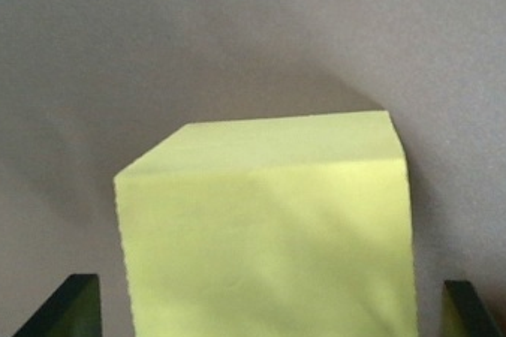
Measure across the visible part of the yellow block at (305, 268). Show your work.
True size ~ 6.0 cm
Opposite edges: (128, 281), (412, 261)
Size in pixels = sqrt((412 - 128)**2 + (281 - 261)**2) = 285 px
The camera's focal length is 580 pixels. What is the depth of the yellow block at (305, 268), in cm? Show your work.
Distance = focal length * true size / size in pixels = 580 * 6.0 / 285 = 12.2 cm
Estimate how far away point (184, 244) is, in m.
0.122
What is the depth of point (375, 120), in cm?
16.2
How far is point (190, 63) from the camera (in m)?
0.179
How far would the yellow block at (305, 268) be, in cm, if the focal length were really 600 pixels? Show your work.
Distance = focal length * true size / size in pixels = 600 * 6.0 / 285 = 12.6 cm
